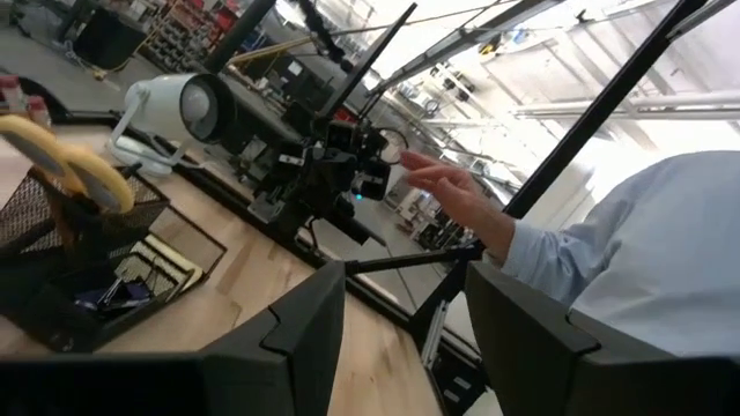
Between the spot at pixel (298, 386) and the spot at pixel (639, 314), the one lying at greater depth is the spot at pixel (639, 314).
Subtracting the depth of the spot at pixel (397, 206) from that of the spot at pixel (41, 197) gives -3934 mm.
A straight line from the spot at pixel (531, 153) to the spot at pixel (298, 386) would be 4800 mm long.
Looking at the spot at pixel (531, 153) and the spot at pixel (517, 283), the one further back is the spot at pixel (531, 153).
